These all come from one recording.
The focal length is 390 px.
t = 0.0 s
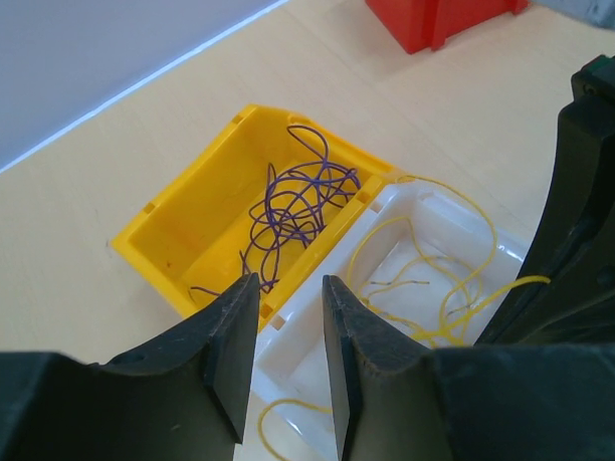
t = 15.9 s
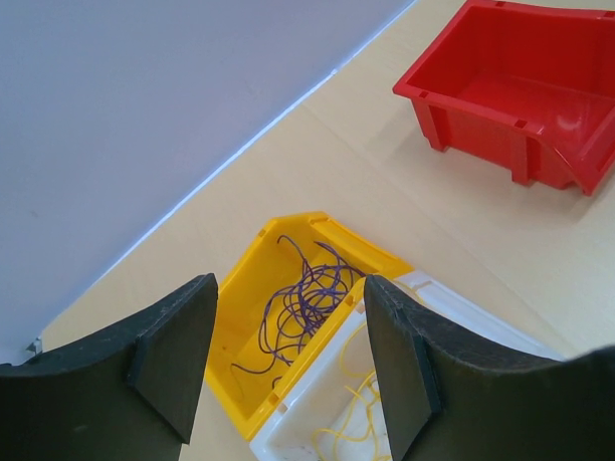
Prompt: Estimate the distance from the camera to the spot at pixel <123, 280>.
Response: 53.7 cm

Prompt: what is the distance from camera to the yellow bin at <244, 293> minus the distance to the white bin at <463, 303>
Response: 7.3 cm

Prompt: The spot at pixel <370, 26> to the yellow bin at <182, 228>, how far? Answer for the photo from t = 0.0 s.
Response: 29.2 cm

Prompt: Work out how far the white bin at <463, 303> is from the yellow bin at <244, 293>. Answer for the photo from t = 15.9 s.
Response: 18.9 cm

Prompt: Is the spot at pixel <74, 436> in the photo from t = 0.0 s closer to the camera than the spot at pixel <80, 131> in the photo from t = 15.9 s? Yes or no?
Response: Yes

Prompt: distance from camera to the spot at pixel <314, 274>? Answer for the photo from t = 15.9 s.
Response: 38.5 cm

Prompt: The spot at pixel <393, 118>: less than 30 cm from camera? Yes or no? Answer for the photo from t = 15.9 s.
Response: No

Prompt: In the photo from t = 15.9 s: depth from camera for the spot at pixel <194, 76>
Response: 46.9 cm

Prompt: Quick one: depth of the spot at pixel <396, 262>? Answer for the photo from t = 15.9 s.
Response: 32.6 cm

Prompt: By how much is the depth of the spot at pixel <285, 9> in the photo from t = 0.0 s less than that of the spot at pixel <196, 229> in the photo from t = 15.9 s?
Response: 7.0 cm

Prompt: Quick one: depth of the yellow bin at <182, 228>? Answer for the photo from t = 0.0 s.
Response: 28.8 cm

